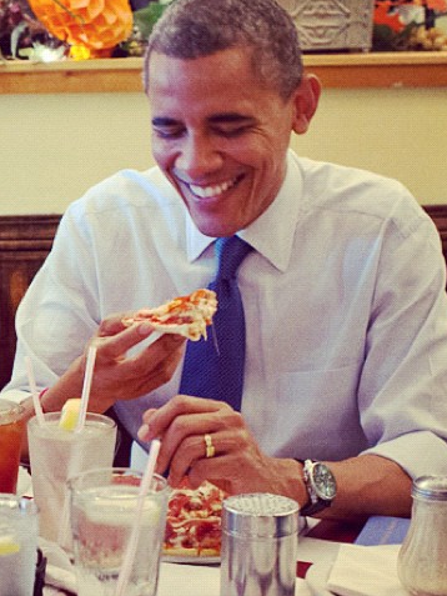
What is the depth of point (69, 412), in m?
1.53
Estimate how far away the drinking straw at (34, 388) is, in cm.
157.1
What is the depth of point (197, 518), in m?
1.52
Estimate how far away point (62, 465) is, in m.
1.52
